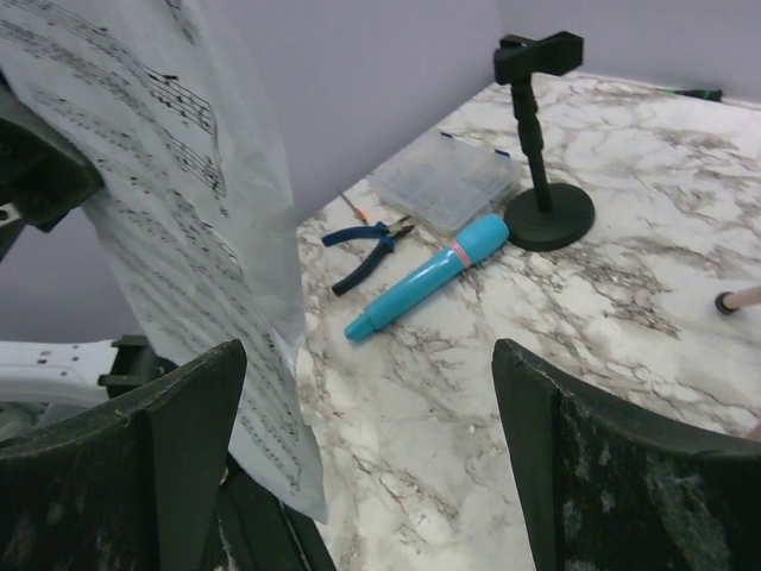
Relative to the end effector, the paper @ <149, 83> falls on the left.
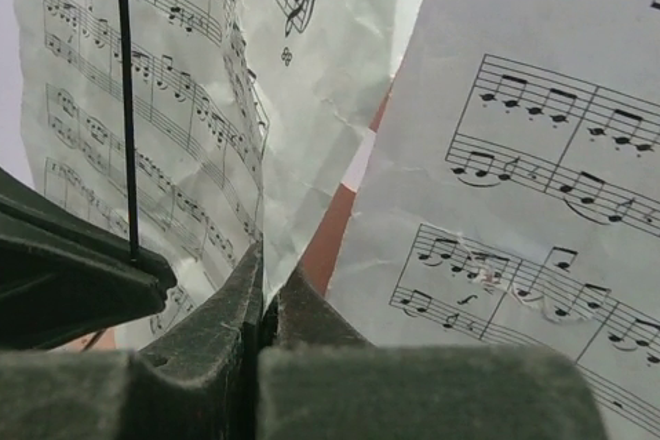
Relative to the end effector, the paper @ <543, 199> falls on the right.
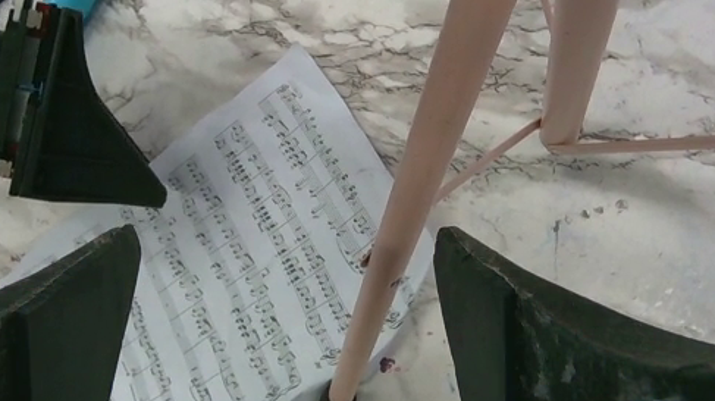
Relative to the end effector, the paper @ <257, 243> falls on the left.
